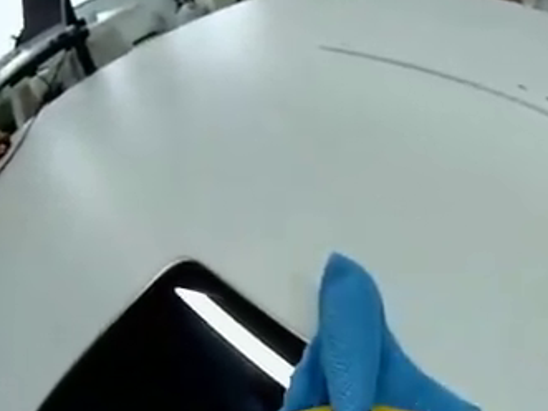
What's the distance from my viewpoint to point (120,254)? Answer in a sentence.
The z-distance from the camera to point (120,254) is 21.7 cm.
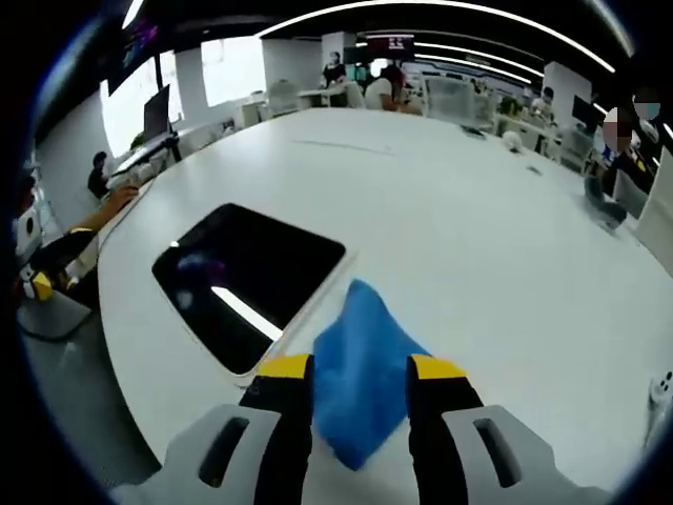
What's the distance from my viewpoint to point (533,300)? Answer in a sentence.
The z-distance from the camera to point (533,300) is 17.0 cm.
